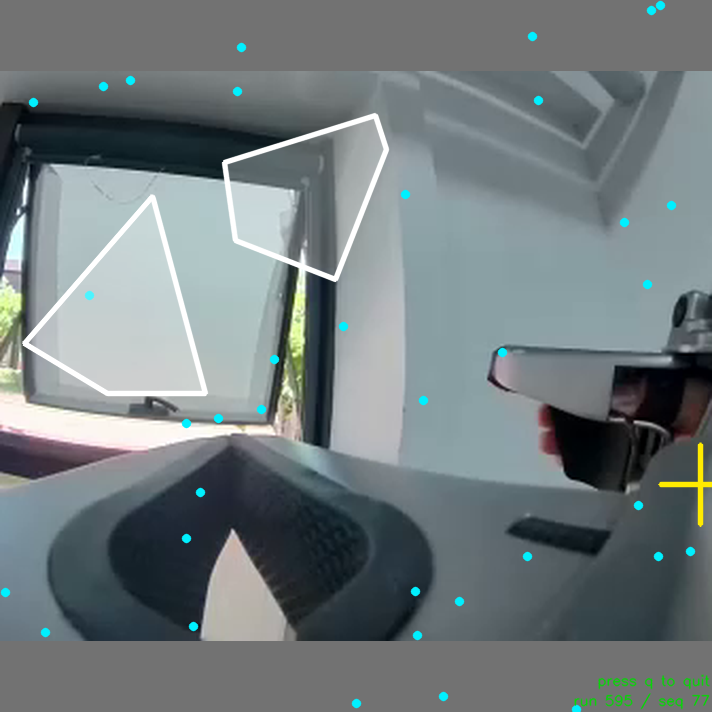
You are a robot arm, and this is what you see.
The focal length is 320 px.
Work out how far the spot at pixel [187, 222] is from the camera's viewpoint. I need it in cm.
Estimated at 75.8 cm.
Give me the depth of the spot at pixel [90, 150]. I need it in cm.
I'd say 48.2 cm.
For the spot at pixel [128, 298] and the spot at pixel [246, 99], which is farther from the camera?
The spot at pixel [128, 298], it's more distant.
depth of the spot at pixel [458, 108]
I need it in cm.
70.9 cm.
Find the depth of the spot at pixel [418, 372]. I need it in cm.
Close to 59.3 cm.
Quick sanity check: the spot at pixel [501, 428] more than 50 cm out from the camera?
Yep
